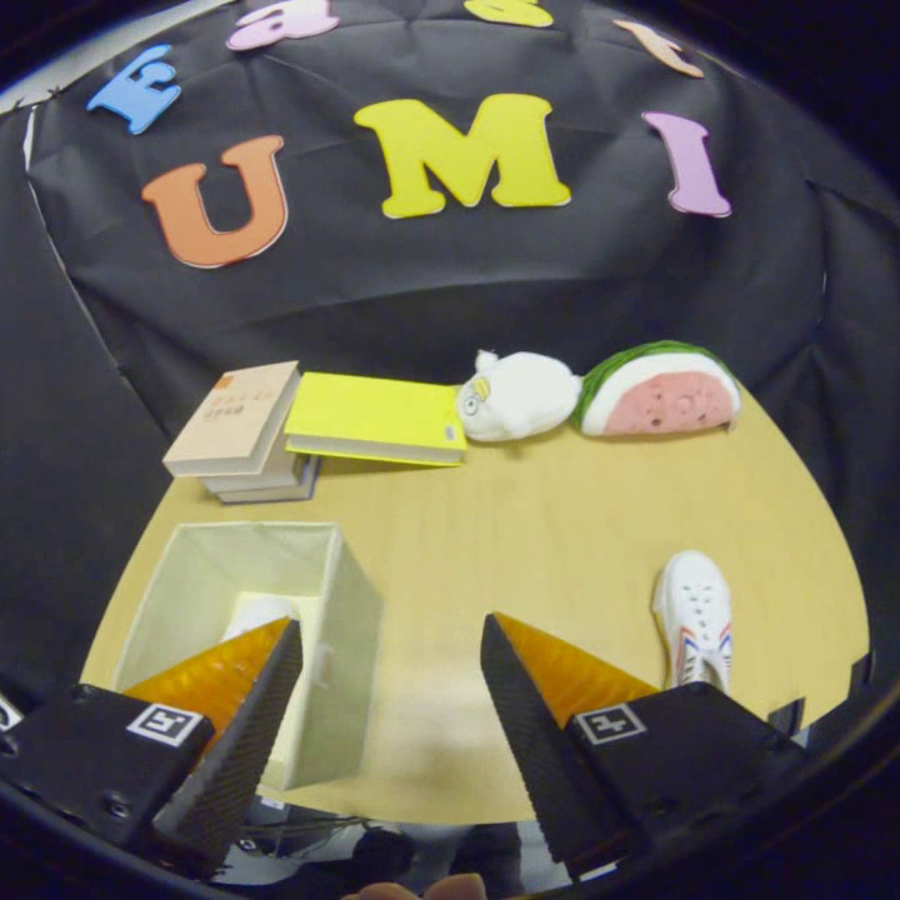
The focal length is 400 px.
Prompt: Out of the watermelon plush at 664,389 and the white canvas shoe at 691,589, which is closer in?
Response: the white canvas shoe

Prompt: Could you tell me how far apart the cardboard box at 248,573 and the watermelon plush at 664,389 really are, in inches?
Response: 24.0 inches

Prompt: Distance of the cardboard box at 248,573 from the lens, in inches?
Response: 16.4 inches

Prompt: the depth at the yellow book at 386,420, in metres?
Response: 0.581 metres

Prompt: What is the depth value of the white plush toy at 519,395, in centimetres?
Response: 53.2 centimetres

